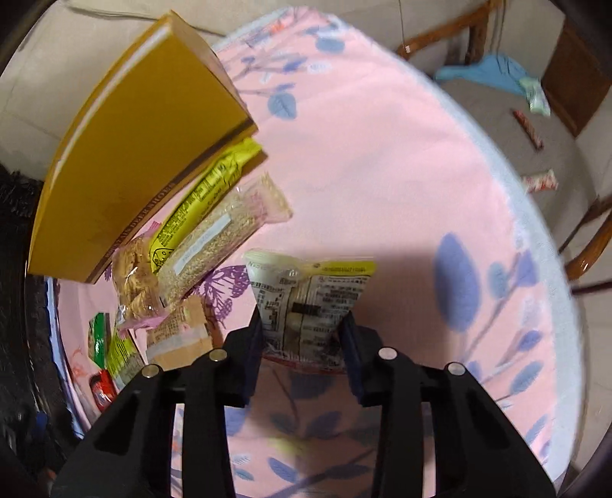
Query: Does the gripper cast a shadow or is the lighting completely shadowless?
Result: The lighting is not shadowless; a soft shadow falls on the cloth around the gripper.
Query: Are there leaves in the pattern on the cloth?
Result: Yes, the cloth has leaves printed on it.
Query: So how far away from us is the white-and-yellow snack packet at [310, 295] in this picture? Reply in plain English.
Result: I'd say 0.099 m.
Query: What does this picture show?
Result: A black gripper is at a small printed packet above a pink leaf-patterned cloth, with a yellow box and several wrapped items to the left and wooden chair parts at the right.
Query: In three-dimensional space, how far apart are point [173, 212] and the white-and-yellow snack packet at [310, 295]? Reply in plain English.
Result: My estimate is 0.138 m.
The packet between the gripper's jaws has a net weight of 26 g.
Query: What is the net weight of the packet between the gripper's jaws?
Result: Its net weight is 26 g.
